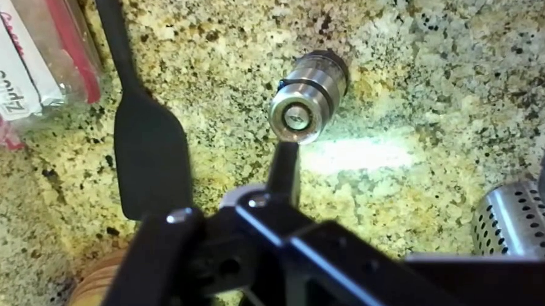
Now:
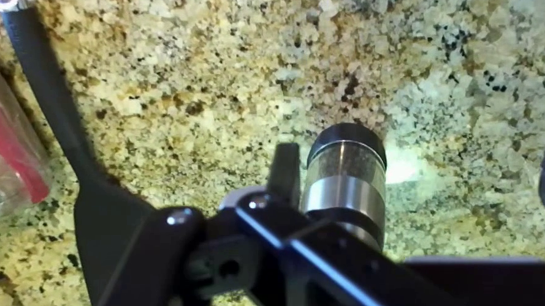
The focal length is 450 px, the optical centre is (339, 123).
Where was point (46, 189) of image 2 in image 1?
[98, 94]
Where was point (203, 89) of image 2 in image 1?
[219, 21]
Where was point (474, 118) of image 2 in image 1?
[415, 51]
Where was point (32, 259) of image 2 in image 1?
[78, 159]
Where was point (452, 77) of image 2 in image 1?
[398, 18]
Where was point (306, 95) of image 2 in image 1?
[293, 28]
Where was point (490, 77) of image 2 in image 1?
[426, 18]
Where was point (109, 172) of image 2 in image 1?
[145, 86]
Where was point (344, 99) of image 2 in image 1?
[320, 32]
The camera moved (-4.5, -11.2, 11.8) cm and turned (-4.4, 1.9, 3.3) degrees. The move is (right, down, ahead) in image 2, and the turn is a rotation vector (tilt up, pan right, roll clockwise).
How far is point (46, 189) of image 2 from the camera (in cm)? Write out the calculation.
In image 1: (98, 94)
Lens distortion: small
Corrected for the turn = (98, 94) rotated by (4.4, -1.9, -3.3) degrees = (74, 73)
Shift in y = 73 - 189 = -116 px
Pixels from centre = 73 - 123 = -50 px
Depth = (focal length * move down - pixels from centre * move ahead) / shift = (450 * (-11.2) - (-50) * 11.8) / (-116) = (-5040 - (-590)) / (-116) = -4450 / (-116) = 38.4 cm
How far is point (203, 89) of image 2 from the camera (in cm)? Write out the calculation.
In image 1: (219, 21)
Lens distortion: small
Corrected for the turn = (219, 21) rotated by (4.4, -1.9, -3.3) degrees = (193, -9)
Shift in y = -9 - 89 = -98 px
Pixels from centre = -9 - 123 = -132 px
Depth = (focal length * move down - pixels from centre * move ahead) / shift = (450 * (-11.2) - (-132) * 11.8) / (-98) = (-5040 - (-1557.6)) / (-98) = -3482.4 / (-98) = 35.5 cm
